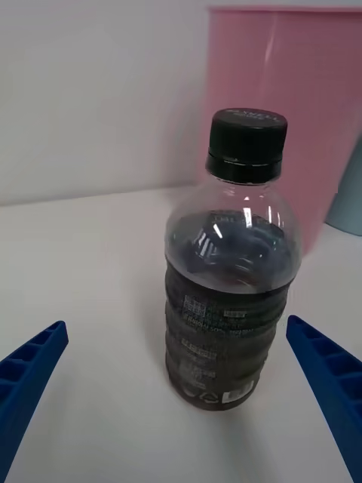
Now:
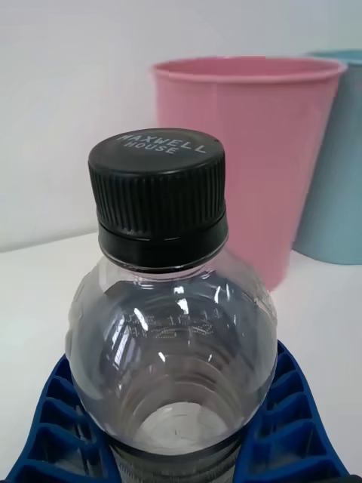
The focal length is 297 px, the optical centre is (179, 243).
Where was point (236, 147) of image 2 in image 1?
[299, 80]
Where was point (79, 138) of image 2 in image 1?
[120, 88]
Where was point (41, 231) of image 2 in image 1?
[72, 184]
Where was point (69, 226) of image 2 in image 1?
[100, 182]
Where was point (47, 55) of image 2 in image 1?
out of view
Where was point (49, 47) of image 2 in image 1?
out of view
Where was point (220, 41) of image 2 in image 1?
out of view
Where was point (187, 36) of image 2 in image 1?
out of view
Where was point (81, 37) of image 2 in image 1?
out of view
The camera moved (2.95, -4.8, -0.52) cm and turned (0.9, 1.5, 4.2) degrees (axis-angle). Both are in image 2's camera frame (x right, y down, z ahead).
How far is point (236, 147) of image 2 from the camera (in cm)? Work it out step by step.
Match in image 1: (299, 80)
Lens distortion: small
Corrected for the turn = (299, 80) rotated by (-0.9, -1.5, -4.2) degrees = (277, 80)
Parallax in y = 80 - 147 = -67 px
Pixels from centre = 80 - 243 = -163 px
Depth = (focal length * move down - pixels from centre * move ahead) / parallax = (297 * (-4.8) - (-163) * (-0.52)) / (-67) = (-1425.6 - 84.76) / (-67) = -1510.36 / (-67) = 22.5 cm
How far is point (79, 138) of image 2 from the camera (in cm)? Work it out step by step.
Match in image 1: (120, 88)
Lens distortion: small
Corrected for the turn = (120, 88) rotated by (-0.9, -1.5, -4.2) degrees = (101, 98)
Parallax in y = 98 - 138 = -40 px
Pixels from centre = 98 - 243 = -145 px
Depth = (focal length * move down - pixels from centre * move ahead) / parallax = (297 * (-4.8) - (-145) * (-0.52)) / (-40) = (-1425.6 - 75.4) / (-40) = -1501 / (-40) = 37.5 cm
